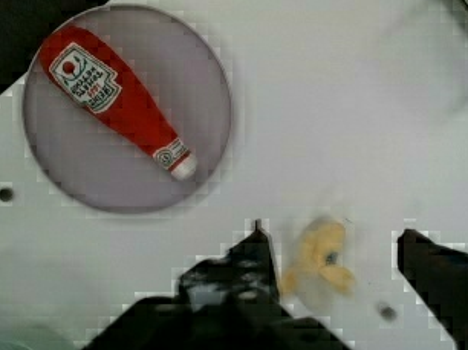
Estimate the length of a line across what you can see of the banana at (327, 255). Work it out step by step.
Physical size ≈ 11.0 cm
Edges: (306, 305), (342, 223)
Size in the image = √((342 − 306)² + (305 − 223)²) = 90 px
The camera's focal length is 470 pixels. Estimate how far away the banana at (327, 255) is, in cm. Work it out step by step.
Depth = focal length × physical size ÷ size in the image = 470 × 11.0 ÷ 90 = 57.4 cm
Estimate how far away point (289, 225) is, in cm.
57.9
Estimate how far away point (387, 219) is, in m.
0.585
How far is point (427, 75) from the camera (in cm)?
58.4
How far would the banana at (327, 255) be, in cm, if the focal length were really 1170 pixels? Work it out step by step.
Depth = focal length × physical size ÷ size in the image = 1170 × 11.0 ÷ 90 = 143.0 cm
